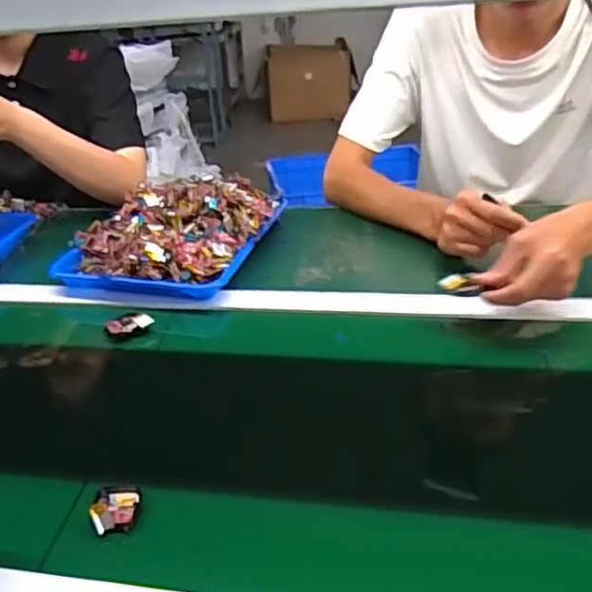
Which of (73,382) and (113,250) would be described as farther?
(73,382)

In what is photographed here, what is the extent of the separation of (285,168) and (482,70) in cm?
146.8

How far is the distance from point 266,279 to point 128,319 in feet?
0.600

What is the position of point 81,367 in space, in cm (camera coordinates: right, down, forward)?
(-43.6, 14.5, 128.7)

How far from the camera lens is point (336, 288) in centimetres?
82.9

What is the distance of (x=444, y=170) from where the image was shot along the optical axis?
109.4 centimetres

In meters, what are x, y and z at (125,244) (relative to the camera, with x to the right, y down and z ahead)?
(-0.215, -0.064, 0.816)

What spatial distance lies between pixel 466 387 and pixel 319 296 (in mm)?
503

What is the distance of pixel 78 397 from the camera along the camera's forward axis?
4.286 feet

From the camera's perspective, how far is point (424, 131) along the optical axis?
1.076 m

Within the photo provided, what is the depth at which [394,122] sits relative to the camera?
1.037 m

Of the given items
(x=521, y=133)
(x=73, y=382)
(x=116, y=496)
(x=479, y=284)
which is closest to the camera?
(x=116, y=496)

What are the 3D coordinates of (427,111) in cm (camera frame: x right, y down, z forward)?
(19.7, -28.0, 105.2)

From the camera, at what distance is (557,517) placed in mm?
1229

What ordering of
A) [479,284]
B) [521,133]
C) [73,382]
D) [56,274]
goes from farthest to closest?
[73,382], [521,133], [56,274], [479,284]

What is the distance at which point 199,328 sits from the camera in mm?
766

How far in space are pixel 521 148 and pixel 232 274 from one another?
1.627ft

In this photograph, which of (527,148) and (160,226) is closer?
(160,226)

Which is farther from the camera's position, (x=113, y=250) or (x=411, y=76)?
(x=411, y=76)

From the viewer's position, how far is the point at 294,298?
803 mm

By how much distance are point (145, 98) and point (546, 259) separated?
1233mm

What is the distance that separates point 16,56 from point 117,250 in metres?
0.482

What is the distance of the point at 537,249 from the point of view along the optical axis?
689mm
